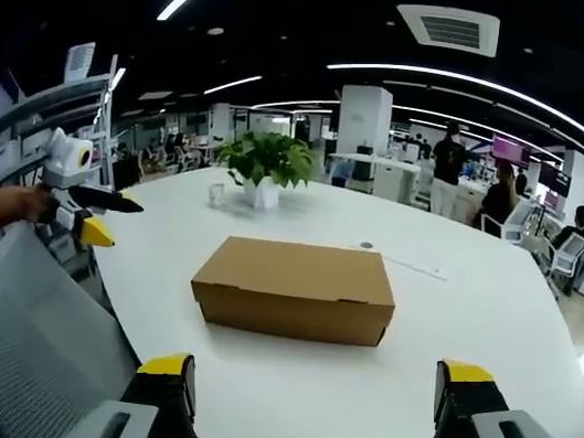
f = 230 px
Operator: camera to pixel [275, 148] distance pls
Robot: roughly 801 mm
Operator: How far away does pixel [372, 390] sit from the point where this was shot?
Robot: roughly 233 mm
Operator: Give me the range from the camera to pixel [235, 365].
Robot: roughly 274 mm
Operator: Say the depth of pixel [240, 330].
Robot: roughly 339 mm
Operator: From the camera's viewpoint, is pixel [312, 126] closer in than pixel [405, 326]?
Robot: no
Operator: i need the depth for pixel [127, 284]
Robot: roughly 428 mm
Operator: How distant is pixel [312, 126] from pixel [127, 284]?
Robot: roughly 6153 mm
